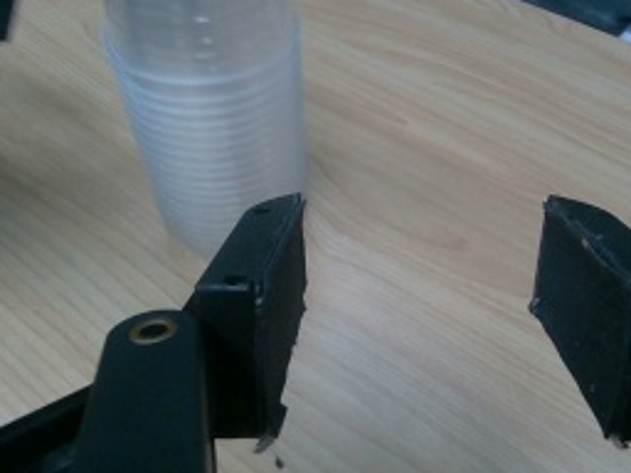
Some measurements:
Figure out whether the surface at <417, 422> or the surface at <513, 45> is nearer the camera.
The surface at <417, 422>

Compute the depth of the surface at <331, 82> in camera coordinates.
34.1 centimeters

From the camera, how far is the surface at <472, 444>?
19.8 centimeters

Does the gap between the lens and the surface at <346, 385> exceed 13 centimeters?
Yep

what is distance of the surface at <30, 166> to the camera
29.5 centimeters

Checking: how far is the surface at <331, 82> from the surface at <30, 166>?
17.7 centimeters

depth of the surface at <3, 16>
22.9 centimeters

